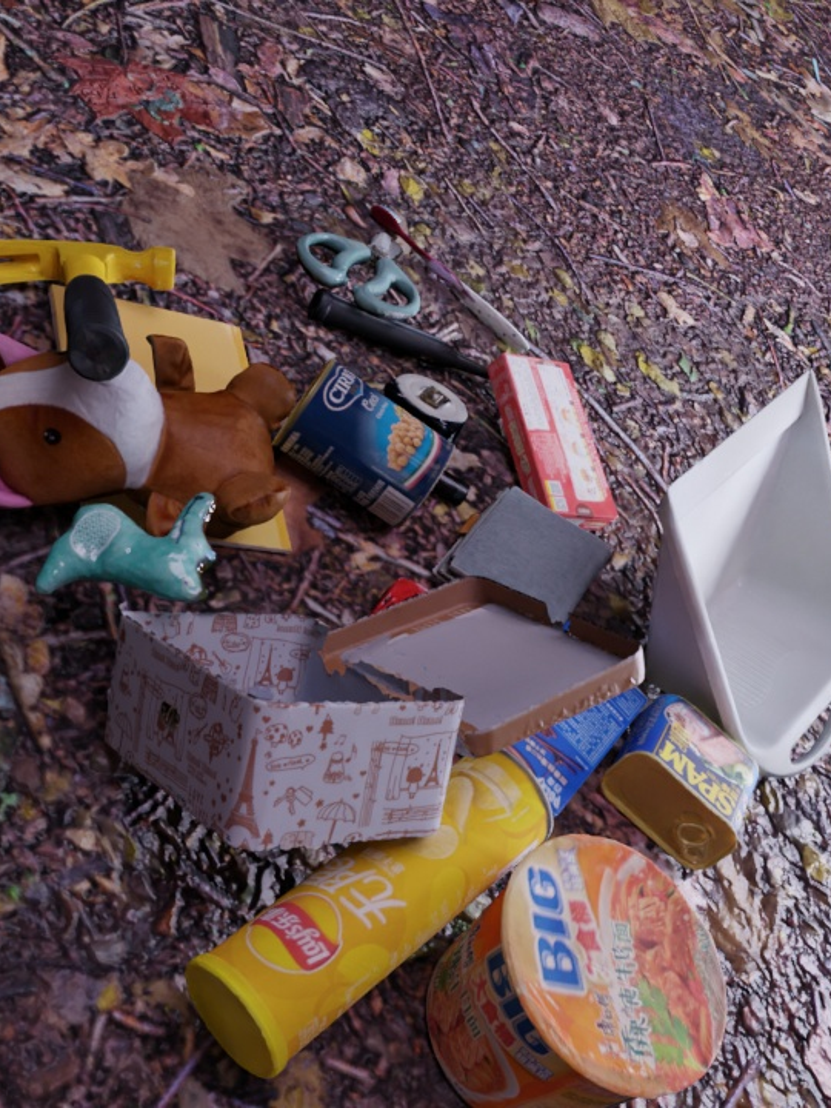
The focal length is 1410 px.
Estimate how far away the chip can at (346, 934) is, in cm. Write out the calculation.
Edges: (209, 1031), (537, 786)
Actual size parallel to the image plane: about 22.3 cm
Size in the image = sqrt((537 - 209)^2 + (1031 - 786)^2) = 409 px
Depth = focal length * actual size / size in the image = 1410 * 22.3 / 409 = 76.9 cm
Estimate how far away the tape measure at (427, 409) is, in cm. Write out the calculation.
Edges: (396, 377), (463, 427)
Actual size parallel to the image plane: about 6.5 cm
Size in the image = sqrt((463 - 396)^2 + (427 - 377)^2) = 84 px
Depth = focal length * actual size / size in the image = 1410 * 6.5 / 84 = 109.1 cm
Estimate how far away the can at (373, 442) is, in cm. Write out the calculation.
Edges: (297, 400), (432, 491)
Actual size parallel to the image plane: about 11.6 cm
Size in the image = sqrt((432 - 297)^2 + (491 - 400)^2) = 163 px
Depth = focal length * actual size / size in the image = 1410 * 11.6 / 163 = 100.3 cm
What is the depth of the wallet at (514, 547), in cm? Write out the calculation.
Edges: (473, 524), (584, 593)
Actual size parallel to the image plane: about 9.8 cm
Size in the image = sqrt((584 - 473)^2 + (593 - 524)^2) = 131 px
Depth = focal length * actual size / size in the image = 1410 * 9.8 / 131 = 105.5 cm
